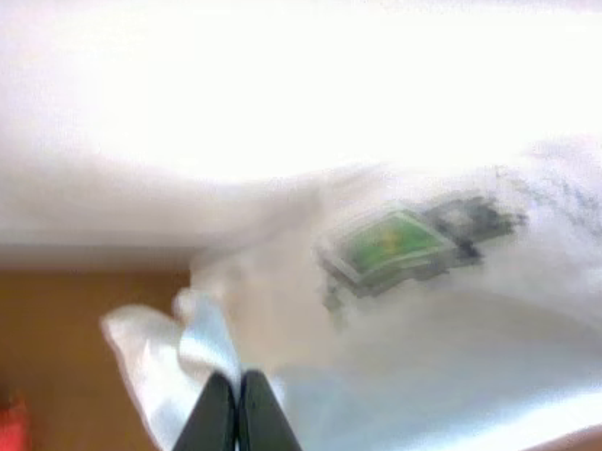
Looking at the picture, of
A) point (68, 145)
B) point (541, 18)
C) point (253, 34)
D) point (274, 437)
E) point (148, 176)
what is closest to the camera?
point (274, 437)

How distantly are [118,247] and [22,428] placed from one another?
23.6 centimetres

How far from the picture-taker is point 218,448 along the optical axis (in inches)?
2.48

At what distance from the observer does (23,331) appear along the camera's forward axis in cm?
49.6

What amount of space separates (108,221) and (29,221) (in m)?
0.089

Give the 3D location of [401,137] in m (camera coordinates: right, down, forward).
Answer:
(0.095, -0.086, 0.473)

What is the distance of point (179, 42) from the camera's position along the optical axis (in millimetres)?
350

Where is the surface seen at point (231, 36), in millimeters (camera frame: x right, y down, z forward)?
(-53, -143, 353)

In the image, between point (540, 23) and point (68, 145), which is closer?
point (540, 23)

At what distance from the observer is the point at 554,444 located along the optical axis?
0.568 meters

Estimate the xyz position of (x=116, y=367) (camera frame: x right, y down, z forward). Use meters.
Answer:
(-0.204, 0.158, 0.500)

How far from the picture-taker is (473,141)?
1.609 feet

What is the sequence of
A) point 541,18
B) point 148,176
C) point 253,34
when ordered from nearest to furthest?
point 253,34
point 541,18
point 148,176

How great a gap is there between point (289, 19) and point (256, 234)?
28.7 centimetres

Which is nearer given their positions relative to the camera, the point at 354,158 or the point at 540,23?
the point at 540,23

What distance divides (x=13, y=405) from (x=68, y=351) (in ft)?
0.245

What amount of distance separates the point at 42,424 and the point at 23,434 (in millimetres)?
19

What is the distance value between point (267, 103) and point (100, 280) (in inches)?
12.10

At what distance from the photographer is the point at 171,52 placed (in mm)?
356

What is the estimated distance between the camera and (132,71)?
1.195 ft

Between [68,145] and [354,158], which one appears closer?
[68,145]

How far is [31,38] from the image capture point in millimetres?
327

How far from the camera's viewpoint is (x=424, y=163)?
1.657 ft
